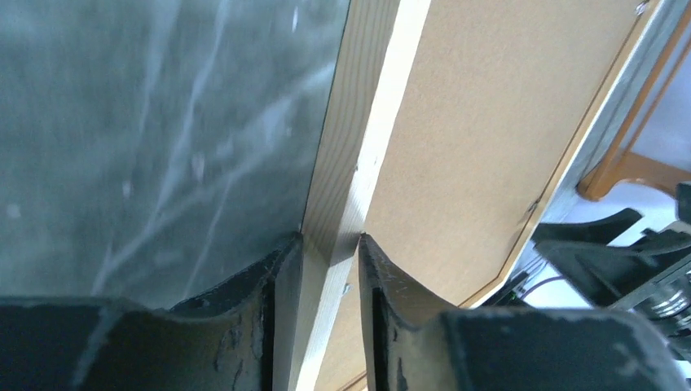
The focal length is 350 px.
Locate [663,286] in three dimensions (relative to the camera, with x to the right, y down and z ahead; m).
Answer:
(0.283, 0.079, 0.308)

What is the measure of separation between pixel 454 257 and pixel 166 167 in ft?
0.80

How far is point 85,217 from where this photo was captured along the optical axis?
0.09 m

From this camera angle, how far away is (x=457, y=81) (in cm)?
16.9

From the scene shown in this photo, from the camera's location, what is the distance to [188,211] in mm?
110

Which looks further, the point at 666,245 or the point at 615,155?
the point at 615,155

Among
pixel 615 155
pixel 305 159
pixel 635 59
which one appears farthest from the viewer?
pixel 615 155

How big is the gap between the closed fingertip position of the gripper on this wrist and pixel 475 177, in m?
0.14

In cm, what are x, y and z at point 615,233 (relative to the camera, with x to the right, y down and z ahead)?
(30.1, 4.0, 38.7)

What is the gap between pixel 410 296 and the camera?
8.2cm

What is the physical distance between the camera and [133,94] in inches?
3.33

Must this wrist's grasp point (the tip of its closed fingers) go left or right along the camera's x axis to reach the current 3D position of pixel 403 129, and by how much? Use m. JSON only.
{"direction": "right", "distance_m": 0.033}

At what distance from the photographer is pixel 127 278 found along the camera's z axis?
0.11 m

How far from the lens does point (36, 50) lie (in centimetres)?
7.0

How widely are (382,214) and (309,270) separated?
0.167 feet

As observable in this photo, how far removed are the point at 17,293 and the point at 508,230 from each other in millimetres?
372

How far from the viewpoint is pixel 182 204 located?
0.354 ft

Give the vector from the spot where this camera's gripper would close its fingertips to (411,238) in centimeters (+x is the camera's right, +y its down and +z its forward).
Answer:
(4.8, 0.8, 7.0)

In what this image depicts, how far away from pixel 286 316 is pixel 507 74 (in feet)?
0.59

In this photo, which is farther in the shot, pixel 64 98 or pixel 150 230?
pixel 150 230

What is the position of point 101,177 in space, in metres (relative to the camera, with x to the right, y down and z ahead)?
(-0.062, -0.005, 0.089)

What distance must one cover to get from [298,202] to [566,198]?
56.1 cm

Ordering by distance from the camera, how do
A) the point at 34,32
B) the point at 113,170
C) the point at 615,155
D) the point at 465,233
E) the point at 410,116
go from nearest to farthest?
the point at 34,32 → the point at 113,170 → the point at 410,116 → the point at 465,233 → the point at 615,155

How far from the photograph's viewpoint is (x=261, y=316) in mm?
76

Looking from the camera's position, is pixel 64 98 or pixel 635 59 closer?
pixel 64 98

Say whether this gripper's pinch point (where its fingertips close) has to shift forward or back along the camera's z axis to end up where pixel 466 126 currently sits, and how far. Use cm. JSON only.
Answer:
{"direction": "forward", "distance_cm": 4.7}

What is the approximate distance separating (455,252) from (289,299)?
0.21 meters
